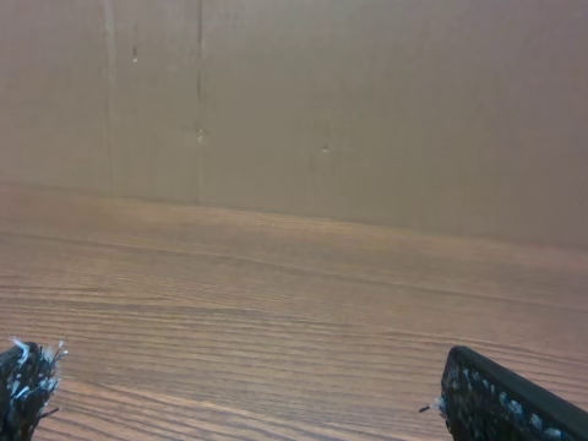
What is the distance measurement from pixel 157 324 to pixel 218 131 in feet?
1.087

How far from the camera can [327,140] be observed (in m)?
0.602

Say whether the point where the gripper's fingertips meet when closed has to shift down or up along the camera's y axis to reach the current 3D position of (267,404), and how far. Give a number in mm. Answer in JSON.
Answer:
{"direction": "down", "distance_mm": 110}

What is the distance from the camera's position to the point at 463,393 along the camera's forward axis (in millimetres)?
91

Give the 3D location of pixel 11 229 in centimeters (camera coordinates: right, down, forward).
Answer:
(-39.1, 1.3, 51.0)

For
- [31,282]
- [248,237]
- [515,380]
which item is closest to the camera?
[515,380]

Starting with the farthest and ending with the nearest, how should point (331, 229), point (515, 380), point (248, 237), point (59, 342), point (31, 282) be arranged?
point (331, 229) → point (248, 237) → point (31, 282) → point (59, 342) → point (515, 380)

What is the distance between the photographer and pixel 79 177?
64.5cm

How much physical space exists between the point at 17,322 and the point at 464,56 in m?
0.616

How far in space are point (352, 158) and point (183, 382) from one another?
1.347 ft

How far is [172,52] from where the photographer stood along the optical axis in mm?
564

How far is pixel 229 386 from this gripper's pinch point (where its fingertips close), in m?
0.251

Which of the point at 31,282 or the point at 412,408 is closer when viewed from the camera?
the point at 412,408

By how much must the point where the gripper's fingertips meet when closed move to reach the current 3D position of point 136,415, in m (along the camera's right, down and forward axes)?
(-0.106, 0.111, 0.189)

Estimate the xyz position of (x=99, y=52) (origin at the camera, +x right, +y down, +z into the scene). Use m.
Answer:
(-0.292, -0.254, 0.567)

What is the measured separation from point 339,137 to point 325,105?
0.170ft

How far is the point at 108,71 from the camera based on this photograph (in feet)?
1.896

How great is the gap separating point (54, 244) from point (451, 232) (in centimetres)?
57.8

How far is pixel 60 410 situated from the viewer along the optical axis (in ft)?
0.910

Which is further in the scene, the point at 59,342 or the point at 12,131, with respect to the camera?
the point at 12,131

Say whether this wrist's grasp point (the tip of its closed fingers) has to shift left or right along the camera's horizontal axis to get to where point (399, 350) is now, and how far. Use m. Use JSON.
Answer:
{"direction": "right", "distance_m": 0.109}

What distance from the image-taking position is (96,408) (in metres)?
0.284

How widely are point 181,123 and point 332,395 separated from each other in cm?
45.1

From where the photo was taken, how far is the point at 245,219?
0.615 metres

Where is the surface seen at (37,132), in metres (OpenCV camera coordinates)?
(-0.429, -0.147, 0.619)

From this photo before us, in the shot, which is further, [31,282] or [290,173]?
[290,173]

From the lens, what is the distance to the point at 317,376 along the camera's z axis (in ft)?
1.125
